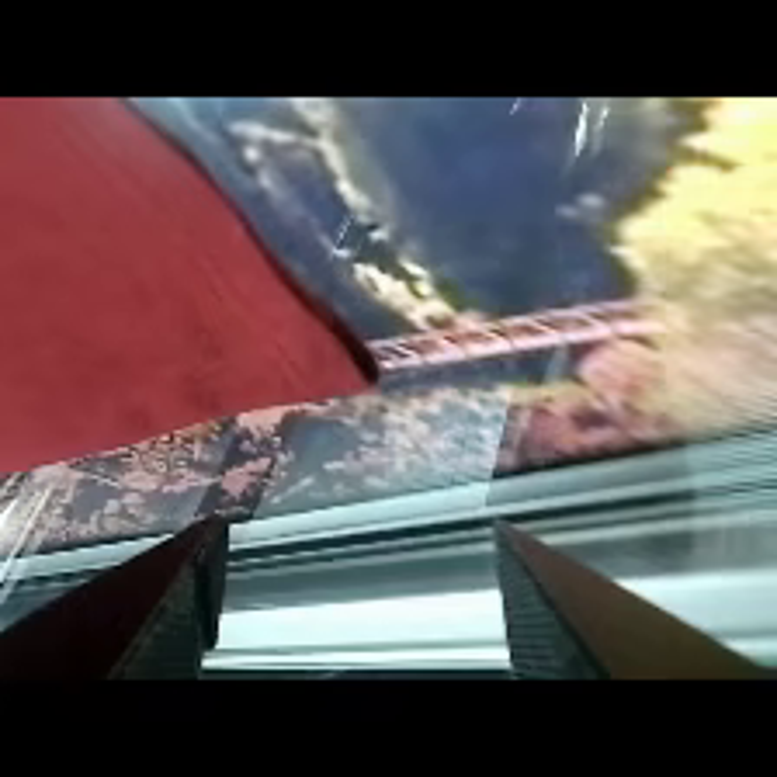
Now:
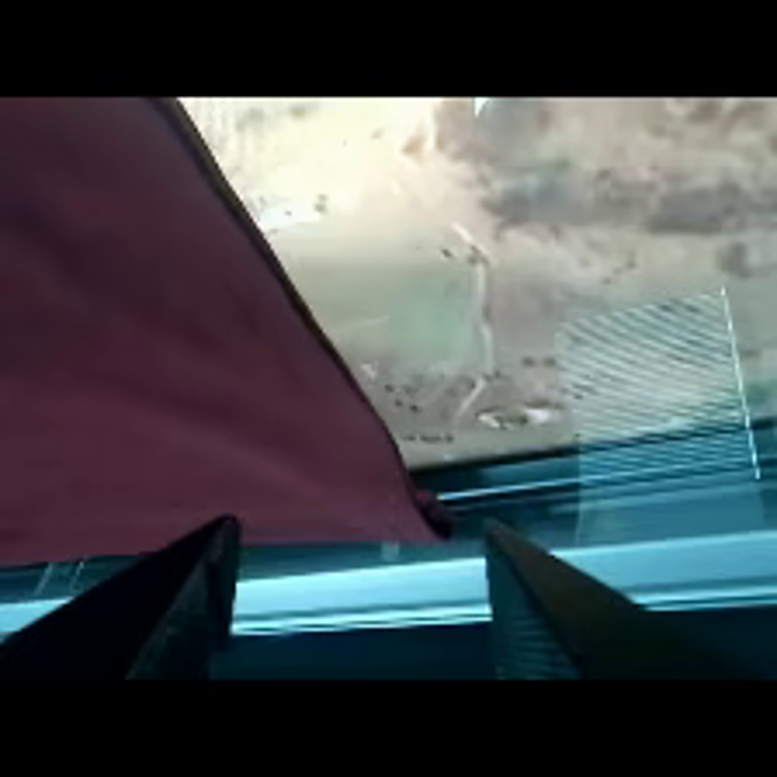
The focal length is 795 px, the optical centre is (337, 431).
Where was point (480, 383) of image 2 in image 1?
moved
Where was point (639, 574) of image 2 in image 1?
[742, 607]
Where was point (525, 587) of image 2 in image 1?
on the gripper
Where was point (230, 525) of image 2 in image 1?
on the gripper
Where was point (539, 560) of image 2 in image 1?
on the gripper
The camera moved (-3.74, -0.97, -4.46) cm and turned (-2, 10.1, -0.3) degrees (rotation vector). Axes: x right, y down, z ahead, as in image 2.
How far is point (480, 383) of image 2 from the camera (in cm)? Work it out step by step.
Match in image 1: it moved, so can't triangulate
Estimated depth ≈ 24.9 cm
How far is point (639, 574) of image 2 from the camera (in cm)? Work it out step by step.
Match in image 1: (742, 607)
Lens distortion: small
Corrected for the turn = (742, 607) rotated by (2, -10.1, 0.3) degrees = (576, 569)
Shift in x = 576 - 639 = -63 px
Pixels from centre = 576 - 337 = 239 px
Depth = (focal length · move right - pixels from centre · move ahead) / shift = (795 · (-3.74) - 239 · (-4.46)) / (-63) = (-2973.3 - (-1065.94)) / (-63) = -1907.36 / (-63) = 30.3 cm
